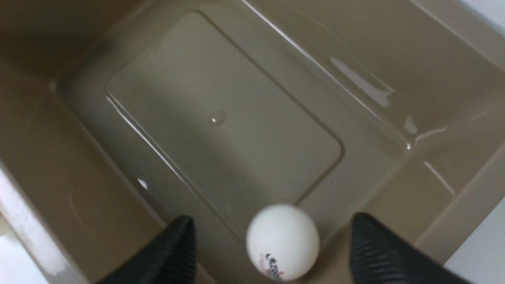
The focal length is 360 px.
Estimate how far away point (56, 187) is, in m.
0.195
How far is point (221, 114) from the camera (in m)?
0.268
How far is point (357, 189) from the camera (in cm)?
24.4
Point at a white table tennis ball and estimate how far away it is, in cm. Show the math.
Location: (283, 237)
Edges: (246, 242), (319, 242)
Size in pixels = 319 - 246 = 73 px
Physical size: about 4.3 cm
Distance from the camera = focal length * physical size / size in pixels = 360 * 4.3 / 73 = 21.2 cm
